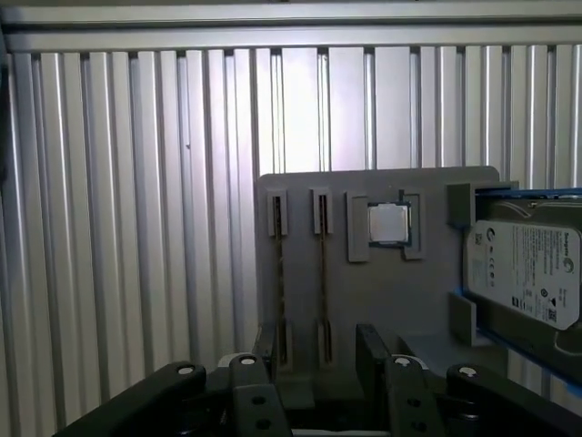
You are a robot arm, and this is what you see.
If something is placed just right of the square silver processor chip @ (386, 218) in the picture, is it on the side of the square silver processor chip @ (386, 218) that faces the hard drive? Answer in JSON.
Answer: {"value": "yes"}
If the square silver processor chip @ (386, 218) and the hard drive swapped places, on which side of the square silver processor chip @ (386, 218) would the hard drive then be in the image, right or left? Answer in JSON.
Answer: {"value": "left"}
